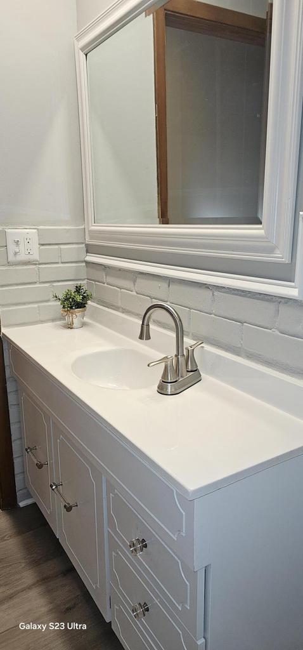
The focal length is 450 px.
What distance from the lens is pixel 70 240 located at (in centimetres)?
173

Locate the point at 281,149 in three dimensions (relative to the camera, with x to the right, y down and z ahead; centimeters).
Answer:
(24, -33, 85)

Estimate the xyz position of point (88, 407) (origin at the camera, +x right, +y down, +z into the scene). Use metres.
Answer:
(-0.14, 0.18, 1.01)

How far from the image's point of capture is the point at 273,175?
2.89ft

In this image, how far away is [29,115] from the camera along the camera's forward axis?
1.56 meters

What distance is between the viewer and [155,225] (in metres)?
1.32

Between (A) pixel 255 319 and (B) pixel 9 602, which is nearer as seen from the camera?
(A) pixel 255 319

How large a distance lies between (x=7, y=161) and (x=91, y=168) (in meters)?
0.29

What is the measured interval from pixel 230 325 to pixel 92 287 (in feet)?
2.70

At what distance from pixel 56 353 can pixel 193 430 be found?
2.05 feet

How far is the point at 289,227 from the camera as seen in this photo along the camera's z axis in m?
0.87

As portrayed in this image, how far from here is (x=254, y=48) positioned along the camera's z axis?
91cm

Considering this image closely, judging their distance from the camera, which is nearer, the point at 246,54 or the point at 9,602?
the point at 246,54

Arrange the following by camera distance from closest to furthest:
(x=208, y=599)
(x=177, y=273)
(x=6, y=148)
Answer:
(x=208, y=599) < (x=177, y=273) < (x=6, y=148)

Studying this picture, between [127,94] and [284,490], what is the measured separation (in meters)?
1.24

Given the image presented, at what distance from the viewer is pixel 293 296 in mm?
880

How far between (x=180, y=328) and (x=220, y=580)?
0.51 meters

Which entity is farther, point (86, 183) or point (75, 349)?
point (86, 183)

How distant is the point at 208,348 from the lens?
3.78ft

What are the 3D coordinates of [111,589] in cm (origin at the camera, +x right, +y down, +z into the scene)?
(-10, 67, 115)

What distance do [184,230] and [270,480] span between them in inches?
25.4

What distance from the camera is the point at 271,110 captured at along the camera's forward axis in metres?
0.86

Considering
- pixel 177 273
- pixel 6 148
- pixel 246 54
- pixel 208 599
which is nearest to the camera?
pixel 208 599
